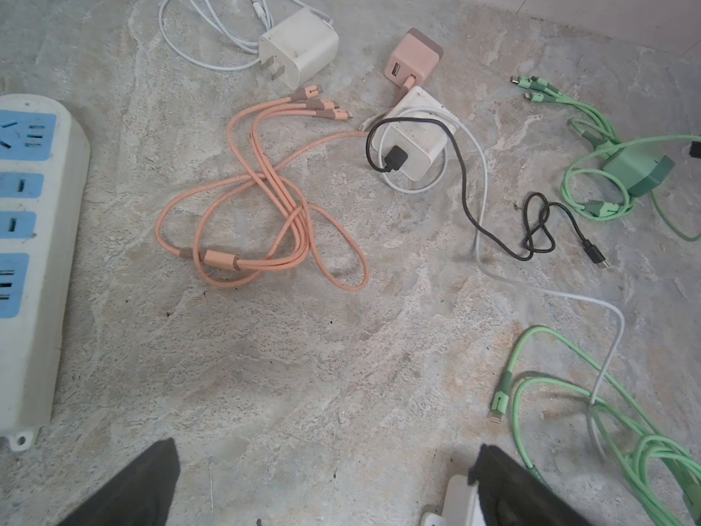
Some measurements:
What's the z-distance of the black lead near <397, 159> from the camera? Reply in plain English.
The black lead near <397, 159> appears at a camera distance of 27.8 cm.

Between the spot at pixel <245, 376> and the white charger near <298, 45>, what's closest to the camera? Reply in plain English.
Of the spot at pixel <245, 376> and the white charger near <298, 45>, nearest the camera position is the spot at pixel <245, 376>.

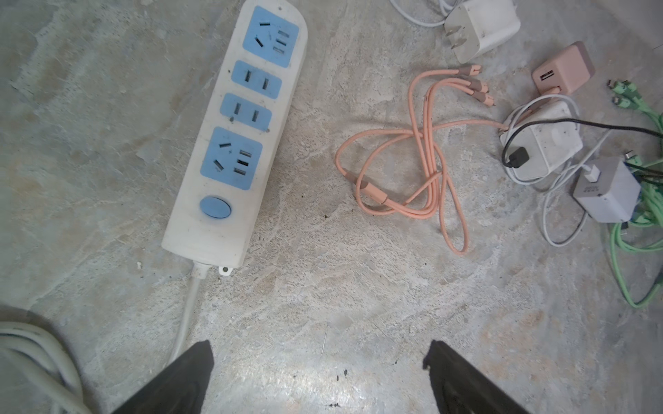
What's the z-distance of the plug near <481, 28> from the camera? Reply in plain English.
The plug near <481, 28> appears at a camera distance of 22.1 cm.

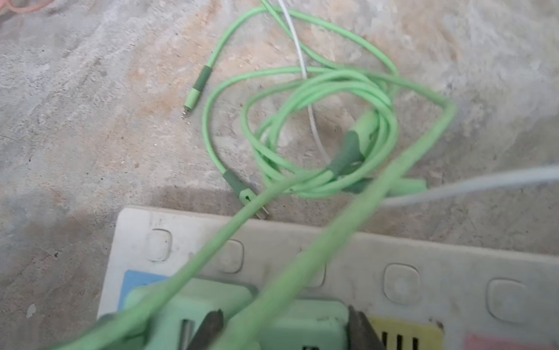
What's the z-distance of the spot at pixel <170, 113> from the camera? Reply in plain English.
The spot at pixel <170, 113> appears at a camera distance of 21.3 cm.

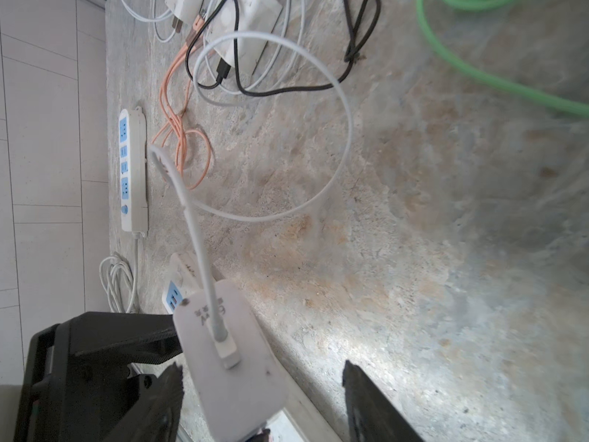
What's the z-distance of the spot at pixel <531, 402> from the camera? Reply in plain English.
The spot at pixel <531, 402> appears at a camera distance of 13.3 cm.

